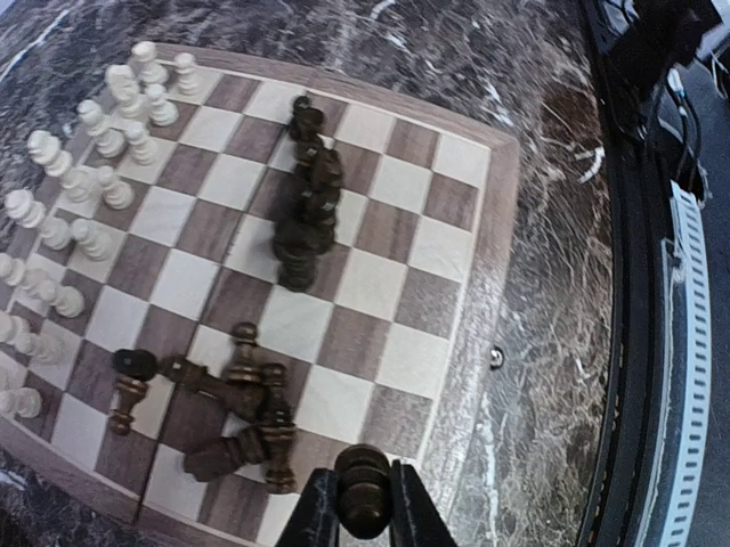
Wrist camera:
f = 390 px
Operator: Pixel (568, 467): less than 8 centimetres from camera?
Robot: Nope.
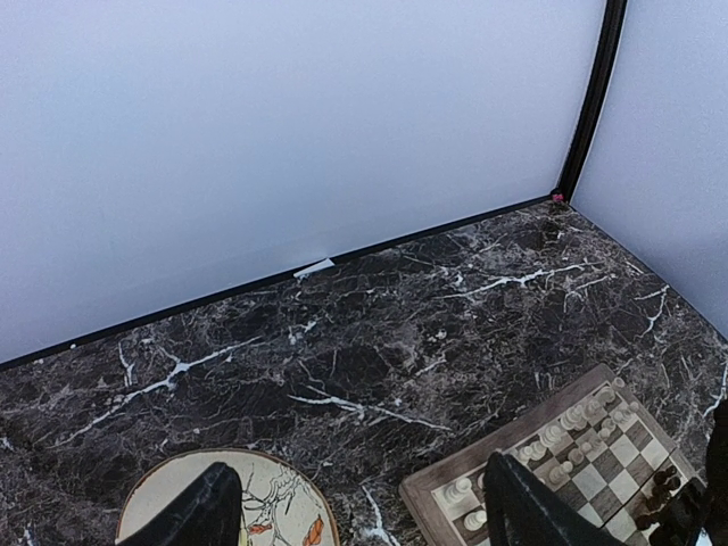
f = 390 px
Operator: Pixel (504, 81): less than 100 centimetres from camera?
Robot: Yep.
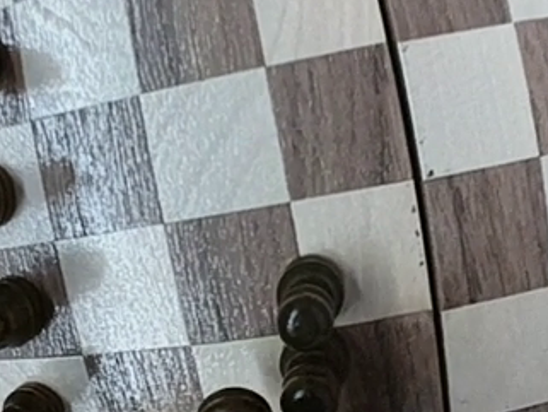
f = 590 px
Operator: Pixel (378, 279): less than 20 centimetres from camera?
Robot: Yep.
